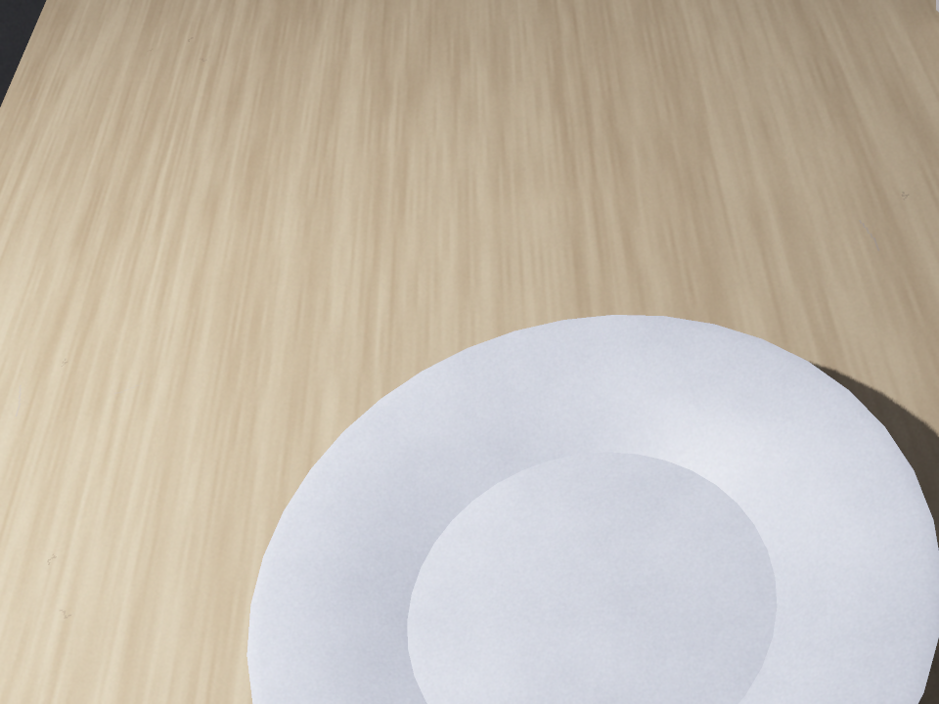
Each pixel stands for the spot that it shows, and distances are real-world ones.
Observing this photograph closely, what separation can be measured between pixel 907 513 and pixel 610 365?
82 mm

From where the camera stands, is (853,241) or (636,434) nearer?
(636,434)

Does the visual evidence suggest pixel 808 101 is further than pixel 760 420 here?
Yes

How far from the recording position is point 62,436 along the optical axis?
0.361 meters

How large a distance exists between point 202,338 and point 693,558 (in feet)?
0.561

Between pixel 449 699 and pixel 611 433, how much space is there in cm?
7.5

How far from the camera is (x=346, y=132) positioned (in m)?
0.429

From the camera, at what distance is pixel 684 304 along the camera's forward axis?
333 millimetres

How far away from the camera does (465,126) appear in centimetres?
41.4

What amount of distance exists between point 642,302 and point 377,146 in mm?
126

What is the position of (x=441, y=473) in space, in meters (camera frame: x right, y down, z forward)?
(-0.007, 0.030, 0.303)

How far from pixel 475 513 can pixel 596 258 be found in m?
0.092

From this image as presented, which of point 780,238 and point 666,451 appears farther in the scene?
point 780,238

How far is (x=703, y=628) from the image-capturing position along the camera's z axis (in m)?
0.262

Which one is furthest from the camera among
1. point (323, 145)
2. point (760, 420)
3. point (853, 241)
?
point (323, 145)

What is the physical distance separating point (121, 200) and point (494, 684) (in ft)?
0.807

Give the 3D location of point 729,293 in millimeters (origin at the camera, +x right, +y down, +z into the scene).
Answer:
(69, -15, 331)

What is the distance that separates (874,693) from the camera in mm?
231

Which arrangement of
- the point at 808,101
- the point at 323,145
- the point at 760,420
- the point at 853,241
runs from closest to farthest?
the point at 760,420 < the point at 853,241 < the point at 808,101 < the point at 323,145

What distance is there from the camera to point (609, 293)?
13.49 inches

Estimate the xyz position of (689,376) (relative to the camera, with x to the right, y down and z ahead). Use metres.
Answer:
(0.052, 0.006, 0.297)

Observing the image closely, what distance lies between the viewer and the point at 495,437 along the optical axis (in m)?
0.306

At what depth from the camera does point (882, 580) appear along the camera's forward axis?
0.811ft
